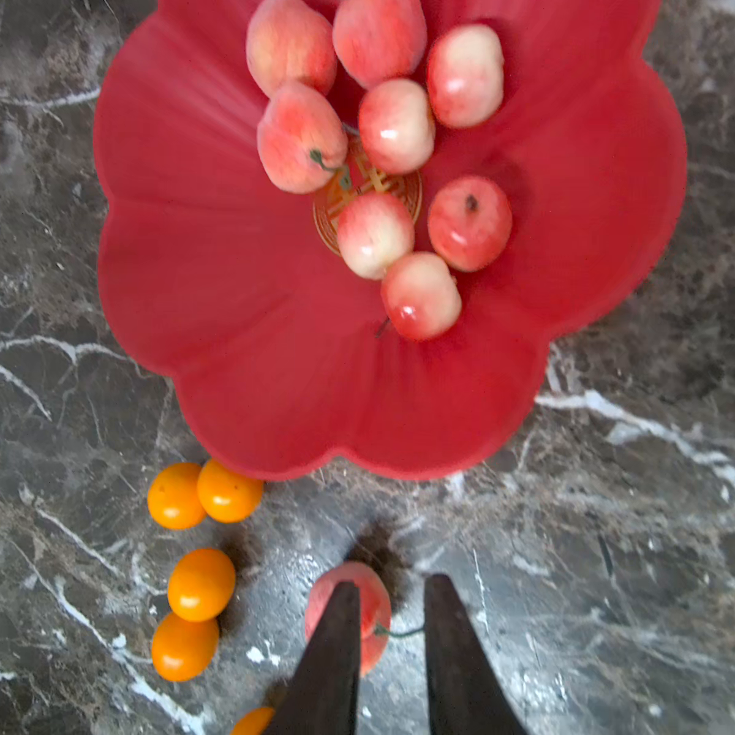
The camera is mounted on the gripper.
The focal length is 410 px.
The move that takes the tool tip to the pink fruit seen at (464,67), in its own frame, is three centimetres to the right, eleven centimetres up and thirteen centimetres forward.
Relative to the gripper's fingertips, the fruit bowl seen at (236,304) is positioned eight centimetres to the left, two centimetres up and fifteen centimetres forward.
